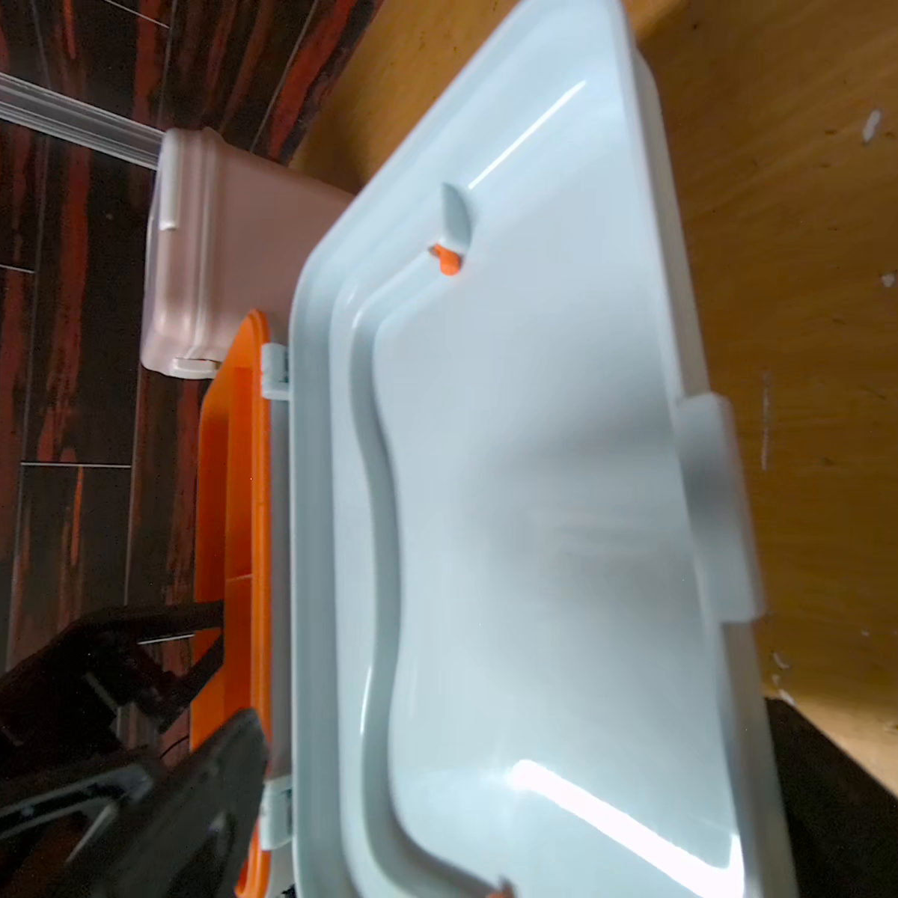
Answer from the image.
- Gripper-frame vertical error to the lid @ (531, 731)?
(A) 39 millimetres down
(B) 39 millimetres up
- A
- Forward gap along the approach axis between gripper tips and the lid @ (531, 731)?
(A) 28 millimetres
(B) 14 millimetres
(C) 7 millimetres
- A
